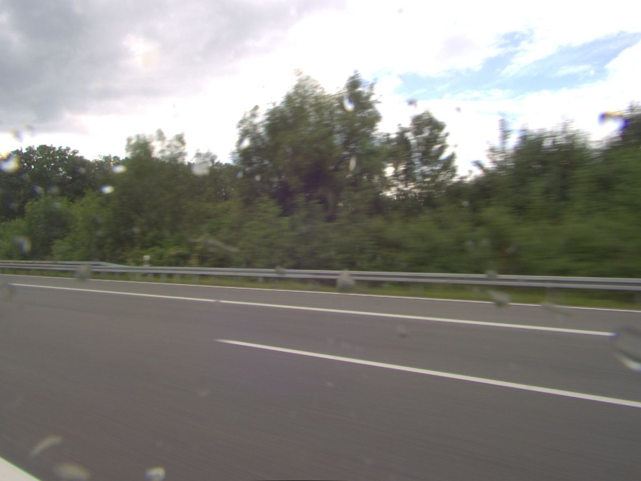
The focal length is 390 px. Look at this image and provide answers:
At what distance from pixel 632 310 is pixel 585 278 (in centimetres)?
132

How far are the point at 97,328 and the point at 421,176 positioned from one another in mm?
27194

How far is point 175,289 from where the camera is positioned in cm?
1475

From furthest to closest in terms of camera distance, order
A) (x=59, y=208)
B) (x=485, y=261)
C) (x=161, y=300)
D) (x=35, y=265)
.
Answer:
1. (x=59, y=208)
2. (x=35, y=265)
3. (x=485, y=261)
4. (x=161, y=300)

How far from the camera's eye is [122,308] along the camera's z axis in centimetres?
975

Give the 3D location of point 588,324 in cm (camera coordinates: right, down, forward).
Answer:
(534, 162, 818)

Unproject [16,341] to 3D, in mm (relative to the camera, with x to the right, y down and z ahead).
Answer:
(-5013, 1600, 6158)

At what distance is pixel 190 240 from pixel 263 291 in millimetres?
9511

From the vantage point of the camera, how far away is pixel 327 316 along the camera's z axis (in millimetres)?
9025

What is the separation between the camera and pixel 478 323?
8.25 metres

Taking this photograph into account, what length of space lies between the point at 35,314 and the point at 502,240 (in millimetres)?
15251

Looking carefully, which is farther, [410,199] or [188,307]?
[410,199]

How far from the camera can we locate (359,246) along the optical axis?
17.1 meters

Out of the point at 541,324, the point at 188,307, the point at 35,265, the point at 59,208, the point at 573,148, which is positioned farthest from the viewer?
the point at 59,208

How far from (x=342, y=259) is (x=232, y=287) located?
15.7 feet

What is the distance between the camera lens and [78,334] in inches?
265

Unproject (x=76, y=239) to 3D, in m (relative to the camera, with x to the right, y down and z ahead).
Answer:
(-18.47, -0.08, 28.66)

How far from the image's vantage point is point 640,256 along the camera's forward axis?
43.9 ft

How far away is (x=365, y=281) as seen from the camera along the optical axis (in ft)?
54.5

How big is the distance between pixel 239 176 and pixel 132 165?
8441 mm

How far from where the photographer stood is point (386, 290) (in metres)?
15.2

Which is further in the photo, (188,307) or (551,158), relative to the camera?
(551,158)

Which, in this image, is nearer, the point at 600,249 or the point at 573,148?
the point at 600,249
